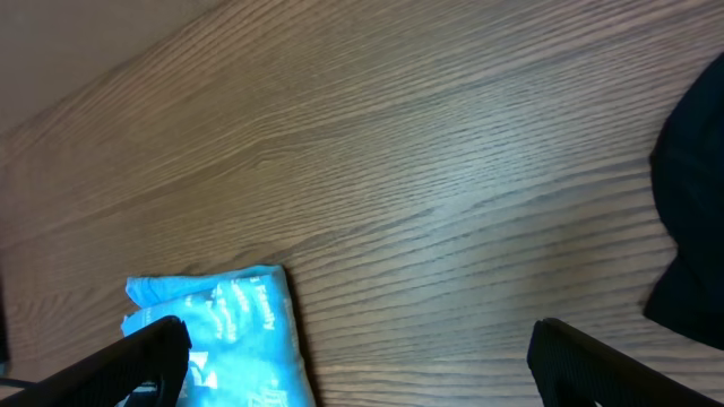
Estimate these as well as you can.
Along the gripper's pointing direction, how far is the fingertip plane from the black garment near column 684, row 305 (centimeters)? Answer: about 11.1 cm
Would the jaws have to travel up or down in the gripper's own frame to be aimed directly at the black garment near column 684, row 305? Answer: down
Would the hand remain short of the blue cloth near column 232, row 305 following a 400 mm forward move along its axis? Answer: no
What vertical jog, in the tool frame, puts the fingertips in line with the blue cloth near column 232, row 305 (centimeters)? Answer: 15.4 cm down
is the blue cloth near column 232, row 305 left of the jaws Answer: yes
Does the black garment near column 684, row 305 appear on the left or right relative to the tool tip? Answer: right
